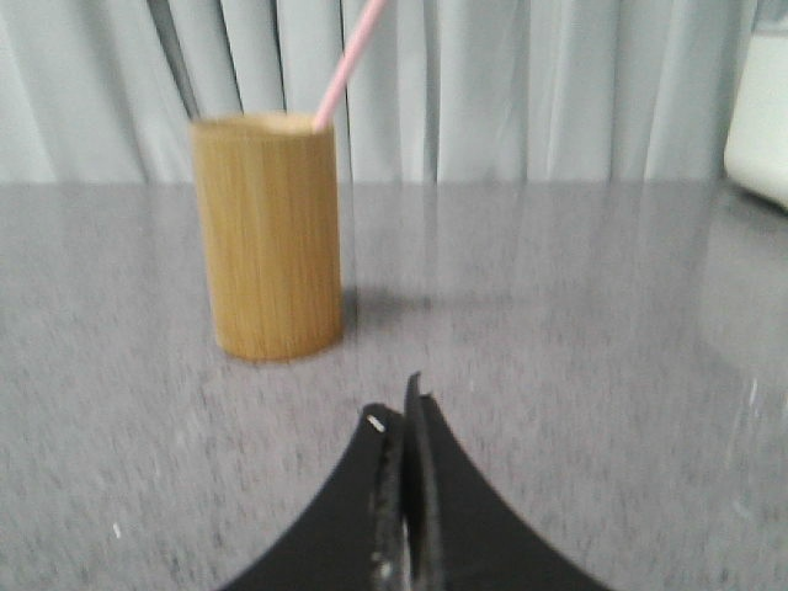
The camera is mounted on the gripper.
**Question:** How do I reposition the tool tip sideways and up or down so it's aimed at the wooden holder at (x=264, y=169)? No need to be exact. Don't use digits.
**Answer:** Left seven centimetres / up one centimetre

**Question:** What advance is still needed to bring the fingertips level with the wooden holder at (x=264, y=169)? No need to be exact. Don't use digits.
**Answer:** Twenty-two centimetres

